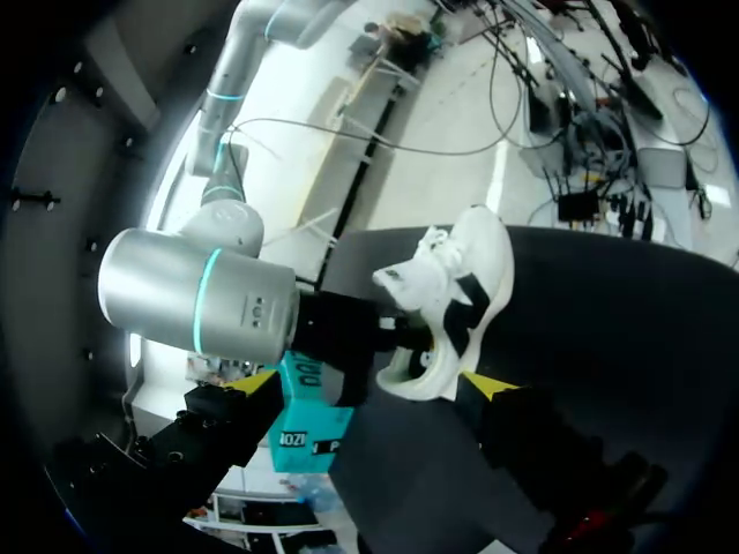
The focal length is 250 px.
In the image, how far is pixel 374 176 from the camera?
3.009 m

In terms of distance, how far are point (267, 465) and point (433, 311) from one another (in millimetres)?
3302

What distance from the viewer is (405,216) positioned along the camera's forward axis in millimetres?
2090

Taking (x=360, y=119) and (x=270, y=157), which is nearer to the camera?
(x=270, y=157)

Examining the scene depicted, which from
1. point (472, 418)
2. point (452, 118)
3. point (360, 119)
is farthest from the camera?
point (360, 119)

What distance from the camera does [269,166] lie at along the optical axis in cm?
271.9

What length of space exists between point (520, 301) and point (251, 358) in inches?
12.27

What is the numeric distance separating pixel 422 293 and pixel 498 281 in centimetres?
10.4

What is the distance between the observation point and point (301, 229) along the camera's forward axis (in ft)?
9.559

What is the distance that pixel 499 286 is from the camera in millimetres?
279

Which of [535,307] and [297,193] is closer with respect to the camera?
[535,307]

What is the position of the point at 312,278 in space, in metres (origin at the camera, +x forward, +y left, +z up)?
(3.210, 0.777, 0.059)

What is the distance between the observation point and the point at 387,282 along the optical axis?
0.876 feet

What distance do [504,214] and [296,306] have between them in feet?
4.319

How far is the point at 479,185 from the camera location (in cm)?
139.6

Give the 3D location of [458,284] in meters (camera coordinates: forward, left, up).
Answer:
(0.284, -0.108, -0.002)

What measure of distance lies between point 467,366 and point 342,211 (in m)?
3.244

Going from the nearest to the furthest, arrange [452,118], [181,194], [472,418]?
1. [472,418]
2. [452,118]
3. [181,194]

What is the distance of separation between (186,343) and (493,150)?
180.1 cm

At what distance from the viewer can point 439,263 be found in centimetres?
28.4

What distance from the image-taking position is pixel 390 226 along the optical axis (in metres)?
2.265

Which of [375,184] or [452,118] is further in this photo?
[375,184]

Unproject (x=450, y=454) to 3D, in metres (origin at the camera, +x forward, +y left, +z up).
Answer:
(0.280, -0.118, -0.251)
